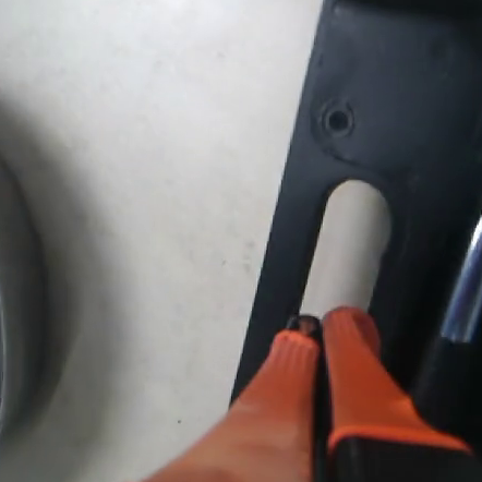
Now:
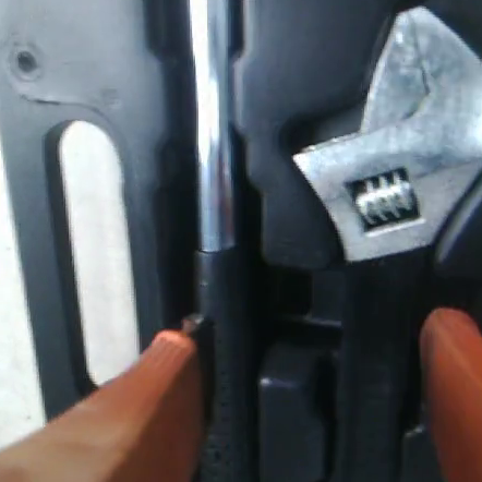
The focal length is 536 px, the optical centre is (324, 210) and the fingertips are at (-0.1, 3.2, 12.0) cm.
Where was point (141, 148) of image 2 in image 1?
[417, 224]
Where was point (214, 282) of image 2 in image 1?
[439, 370]
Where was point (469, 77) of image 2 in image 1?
out of view
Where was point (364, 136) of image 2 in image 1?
out of view
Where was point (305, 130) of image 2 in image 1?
out of view
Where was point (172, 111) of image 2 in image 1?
[460, 199]
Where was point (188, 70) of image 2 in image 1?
out of view
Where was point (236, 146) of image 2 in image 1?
out of view
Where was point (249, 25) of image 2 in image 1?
out of view
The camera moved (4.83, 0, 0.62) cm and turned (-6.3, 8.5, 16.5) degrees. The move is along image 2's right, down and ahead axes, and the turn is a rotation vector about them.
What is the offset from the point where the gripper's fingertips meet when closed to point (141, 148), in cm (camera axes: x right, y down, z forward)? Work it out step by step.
Same point in image 1: (417, 224)
Lens distortion: small
Without the rotation = (417, 224) rotated by (6.3, -8.5, -16.5) degrees = (330, 150)
Parallax in x = 330 - 141 = 189 px
Pixels from centre = 330 - 324 = 6 px
Depth = (focal length · move right - pixels from centre · move ahead) / parallax = (536 · 4.83 - 6 · 0.62) / 189 = (2588.88 - 3.72) / 189 = 2585.16 / 189 = 13.7 cm
Right of the camera = (x - centre x) · depth / focal length = (141 - 324) · 13.7 / 536 = -4.7 cm
Down from the camera = (y - centre y) · depth / focal length = (148 - 210) · 13.7 / 536 = -1.6 cm
Offset = (right, down, depth) - fingertips = (-4.7, -1.6, 13.7) - (-0.1, 3.2, 12.0) = (-4.6, -4.8, 1.7) cm
Would the fingertips close on that exact spot? no
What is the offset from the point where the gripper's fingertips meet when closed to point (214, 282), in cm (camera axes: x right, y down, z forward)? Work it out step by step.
Same point in image 1: (439, 370)
Lens distortion: small
Without the rotation = (439, 370) rotated by (6.3, -8.5, -16.5) degrees = (387, 279)
Parallax in x = 387 - 214 = 173 px
Pixels from centre = 387 - 324 = 63 px
Depth = (focal length · move right - pixels from centre · move ahead) / parallax = (536 · 4.83 - 63 · 0.62) / 173 = (2588.88 - 39.06) / 173 = 2549.82 / 173 = 14.7 cm
Right of the camera = (x - centre x) · depth / focal length = (214 - 324) · 14.7 / 536 = -3.0 cm
Down from the camera = (y - centre y) · depth / focal length = (282 - 210) · 14.7 / 536 = 2.0 cm
Offset = (right, down, depth) - fingertips = (-3.0, 2.0, 14.7) - (-0.1, 3.2, 12.0) = (-2.9, -1.2, 2.7) cm
Would the fingertips close on that exact spot? no
